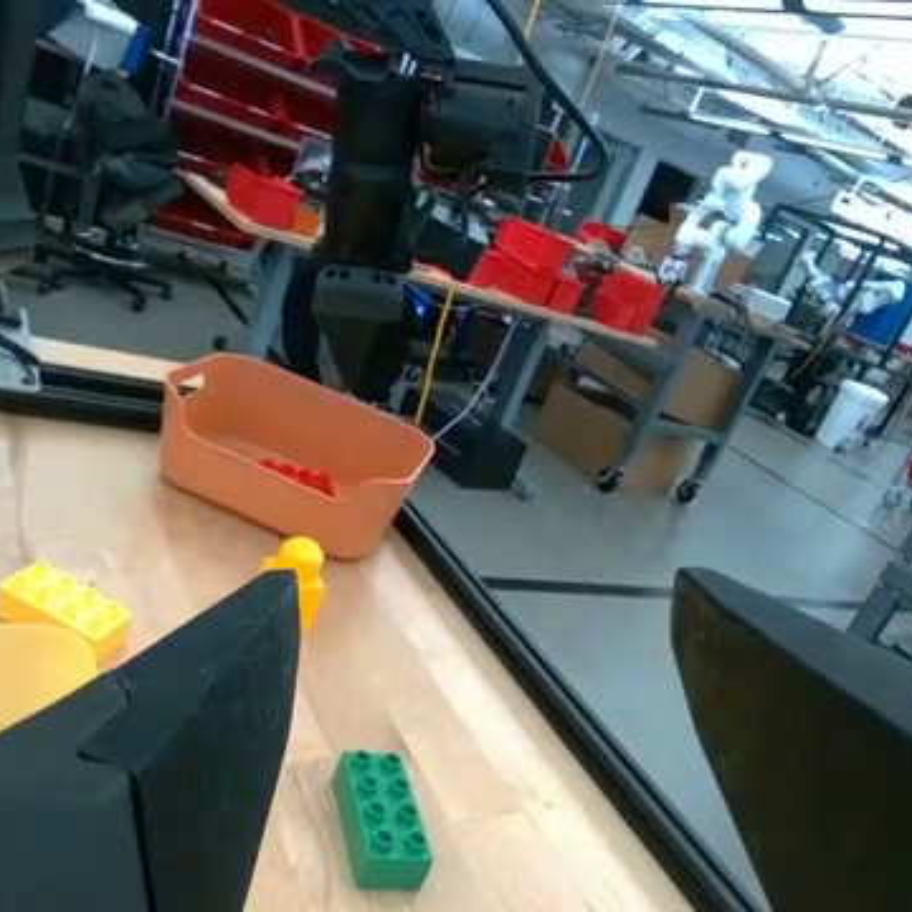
How far is the green block at column 386, row 839 laterally from where the fingertips are?
Answer: 1.8 centimetres left.
how far up or down should you move the gripper, in its own frame, to line up on the green block at column 386, row 839?
Answer: 22.6 centimetres down.
right shift needed to reach the yellow block at column 41, row 596? True or false?
Answer: False.
How far does the hand need to go straight ahead to be even with the yellow block at column 41, row 596?
Answer: 26.9 centimetres.
